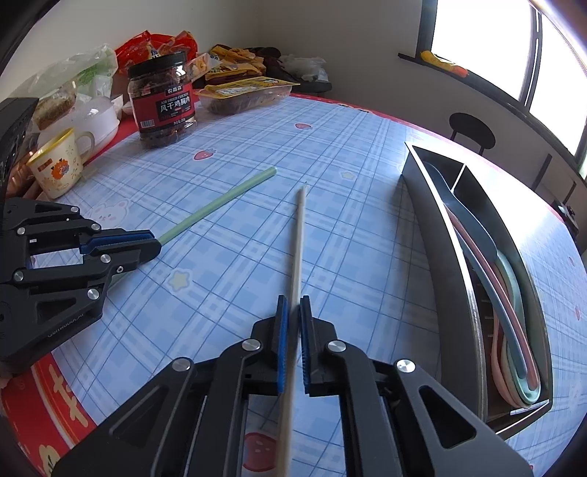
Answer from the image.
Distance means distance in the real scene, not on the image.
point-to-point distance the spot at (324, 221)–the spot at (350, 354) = 4.9 in
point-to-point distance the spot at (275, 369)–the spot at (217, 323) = 2.5 in
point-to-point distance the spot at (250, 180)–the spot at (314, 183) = 2.4 in
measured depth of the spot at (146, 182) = 8.3 in
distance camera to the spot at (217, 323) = 4.8 in
